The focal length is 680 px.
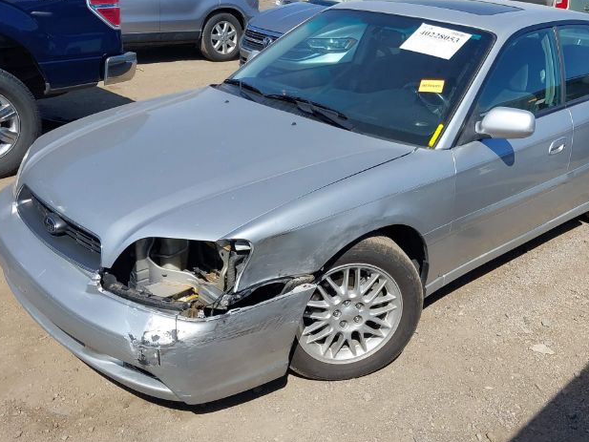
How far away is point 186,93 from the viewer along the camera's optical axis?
432 centimetres

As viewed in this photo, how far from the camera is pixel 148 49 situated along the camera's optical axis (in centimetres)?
1125

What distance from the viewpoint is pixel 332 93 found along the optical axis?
3816mm

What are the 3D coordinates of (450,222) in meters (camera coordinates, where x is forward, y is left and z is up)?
(3.43, -0.80, -0.01)

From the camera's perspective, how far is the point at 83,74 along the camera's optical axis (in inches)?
229

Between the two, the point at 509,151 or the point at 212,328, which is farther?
the point at 509,151

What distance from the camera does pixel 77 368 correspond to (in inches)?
131

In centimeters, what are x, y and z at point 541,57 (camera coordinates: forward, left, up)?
(397, -149, 98)

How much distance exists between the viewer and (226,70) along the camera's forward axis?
10.0 metres

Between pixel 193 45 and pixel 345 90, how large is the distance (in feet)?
27.7

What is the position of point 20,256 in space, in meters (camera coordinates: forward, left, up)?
(3.12, 1.22, -0.16)

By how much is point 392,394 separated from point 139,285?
1309 mm

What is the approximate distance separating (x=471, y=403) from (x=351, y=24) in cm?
239

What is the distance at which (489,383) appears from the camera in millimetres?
3386

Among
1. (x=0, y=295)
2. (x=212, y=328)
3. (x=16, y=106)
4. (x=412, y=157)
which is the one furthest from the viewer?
(x=16, y=106)

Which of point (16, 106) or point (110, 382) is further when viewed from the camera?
point (16, 106)

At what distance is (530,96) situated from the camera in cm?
387

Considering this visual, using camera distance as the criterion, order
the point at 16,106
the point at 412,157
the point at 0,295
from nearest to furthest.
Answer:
1. the point at 412,157
2. the point at 0,295
3. the point at 16,106

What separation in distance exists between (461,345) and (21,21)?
4.09 metres

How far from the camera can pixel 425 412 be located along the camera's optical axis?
3153 millimetres

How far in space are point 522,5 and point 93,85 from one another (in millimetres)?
3657

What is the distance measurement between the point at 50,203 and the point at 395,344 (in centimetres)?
175
